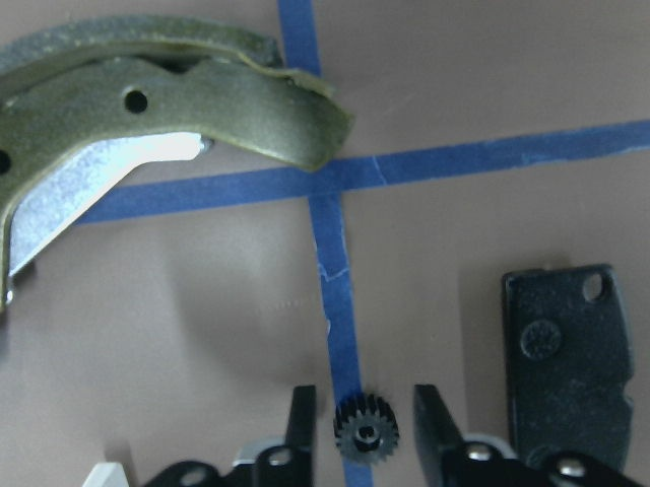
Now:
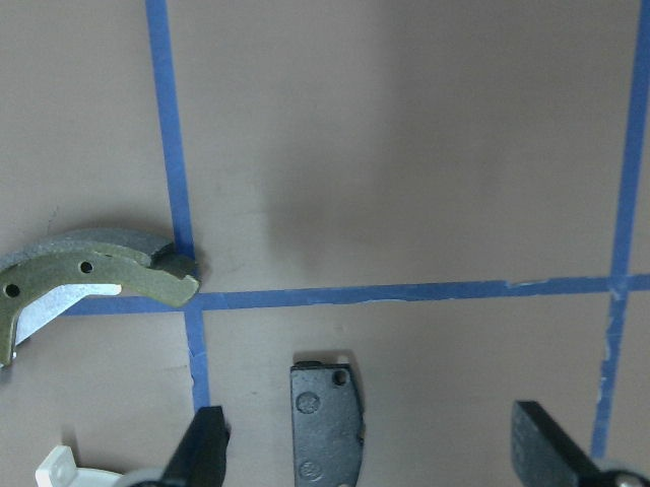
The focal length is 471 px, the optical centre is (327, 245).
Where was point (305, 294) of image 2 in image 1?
[519, 146]
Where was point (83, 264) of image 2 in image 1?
[130, 95]
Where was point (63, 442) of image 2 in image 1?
[108, 458]
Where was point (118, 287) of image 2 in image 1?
[196, 141]
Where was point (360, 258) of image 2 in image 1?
[614, 69]
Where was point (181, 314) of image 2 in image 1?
[303, 201]
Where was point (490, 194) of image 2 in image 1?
out of view
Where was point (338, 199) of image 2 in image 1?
out of view
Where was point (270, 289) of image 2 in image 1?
[459, 141]
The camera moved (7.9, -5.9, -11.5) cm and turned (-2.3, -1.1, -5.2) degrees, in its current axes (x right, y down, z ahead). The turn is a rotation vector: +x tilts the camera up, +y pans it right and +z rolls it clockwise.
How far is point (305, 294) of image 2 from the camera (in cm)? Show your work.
Same point in image 1: (519, 146)
Lens distortion: small
Corrected for the turn = (519, 146) rotated by (2.3, 1.1, 5.2) degrees = (541, 144)
Disparity in x = 541 - 305 = 236 px
Pixels from centre = 541 - 327 = 214 px
Depth = (focal length * move right - pixels from centre * move ahead) / disparity = (471 * 7.9 - 214 * (-11.5)) / 236 = (3720.9 - (-2461)) / 236 = 6181.9 / 236 = 26.2 cm
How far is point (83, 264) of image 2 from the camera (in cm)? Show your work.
Same point in image 1: (130, 95)
Lens distortion: small
Corrected for the turn = (130, 95) rotated by (2.3, 1.1, 5.2) degrees = (153, 58)
Disparity in y = 58 - 264 = -206 px
Pixels from centre = 58 - 245 = -187 px
Depth = (focal length * move down - pixels from centre * move ahead) / disparity = (471 * (-5.9) - (-187) * (-11.5)) / (-206) = (-2778.9 - 2150.5) / (-206) = -4929.4 / (-206) = 23.9 cm
